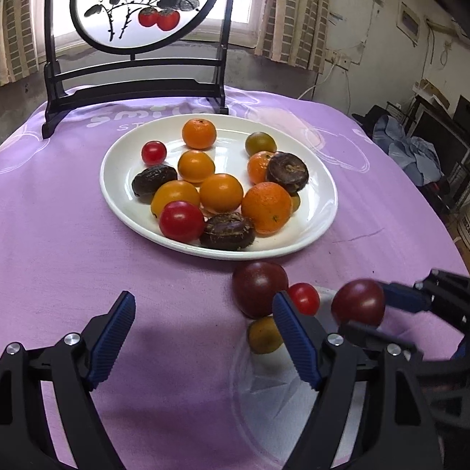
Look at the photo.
Input: How much jaw opening does the small red tomato at (181,222) require? Give it in centimeters. Return JSON.
Output: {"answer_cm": 3.2}
Input: Report the point-to-point distance between the small red tomato at (181,222) and the white plate at (123,163). Give it in centimeters. Return JSON.
Output: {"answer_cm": 13.6}
Input: Could you estimate how far the white plate at (123,163) is from the camera? Give it in centimeters. Return JSON.
Output: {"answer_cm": 23.1}
